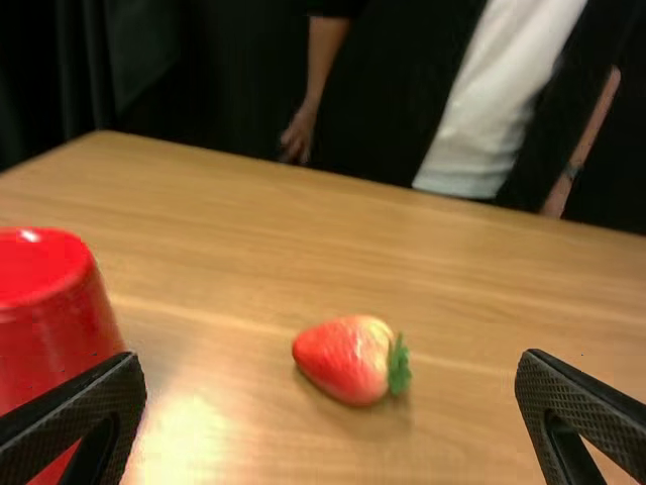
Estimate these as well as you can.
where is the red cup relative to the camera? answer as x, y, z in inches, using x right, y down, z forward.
(-4.5, 1.5, 6.6)
